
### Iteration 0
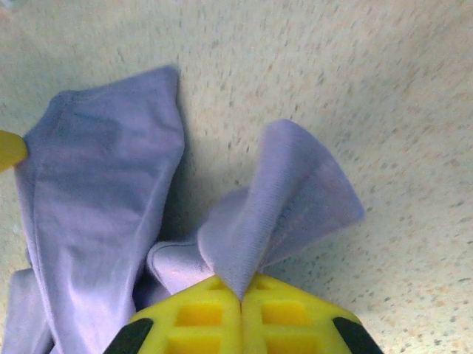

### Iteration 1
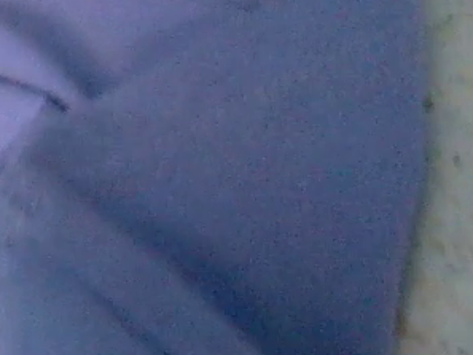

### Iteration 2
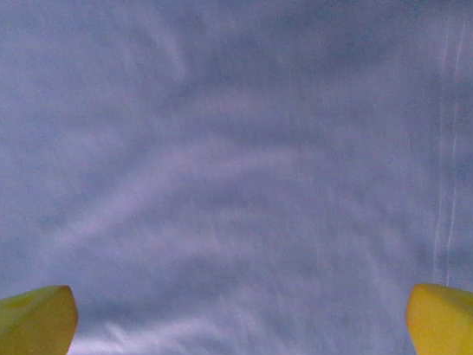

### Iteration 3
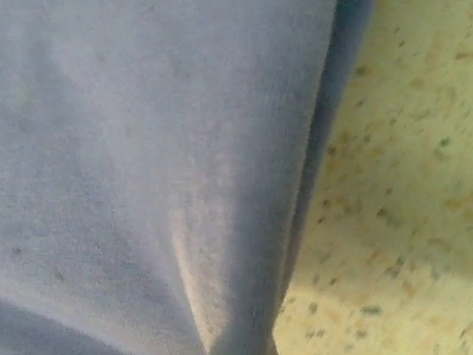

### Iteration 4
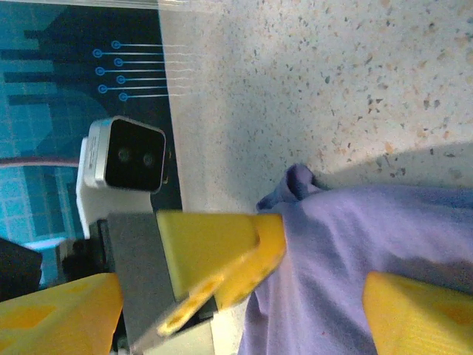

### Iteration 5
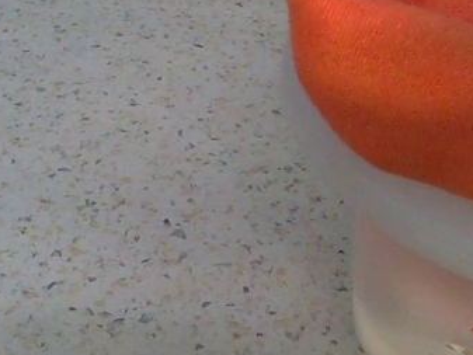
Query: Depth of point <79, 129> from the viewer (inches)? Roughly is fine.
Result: 9 inches
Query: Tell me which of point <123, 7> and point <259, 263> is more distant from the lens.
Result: point <123, 7>
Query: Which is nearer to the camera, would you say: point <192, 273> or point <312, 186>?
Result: point <192, 273>
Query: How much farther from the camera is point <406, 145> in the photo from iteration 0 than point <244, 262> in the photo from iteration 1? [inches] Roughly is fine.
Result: 3 inches
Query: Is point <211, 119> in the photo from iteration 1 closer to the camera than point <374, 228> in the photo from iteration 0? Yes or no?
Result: yes
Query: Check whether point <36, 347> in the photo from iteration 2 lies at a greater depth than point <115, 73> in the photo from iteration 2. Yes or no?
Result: no
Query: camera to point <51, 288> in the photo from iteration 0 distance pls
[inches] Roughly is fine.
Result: 7 inches
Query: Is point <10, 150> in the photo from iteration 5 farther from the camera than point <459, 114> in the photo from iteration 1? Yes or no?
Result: yes
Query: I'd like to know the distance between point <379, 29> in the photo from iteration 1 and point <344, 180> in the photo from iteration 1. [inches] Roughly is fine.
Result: 1 inch
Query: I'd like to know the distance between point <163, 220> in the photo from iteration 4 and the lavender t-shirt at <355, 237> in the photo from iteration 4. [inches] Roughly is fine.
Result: 3 inches
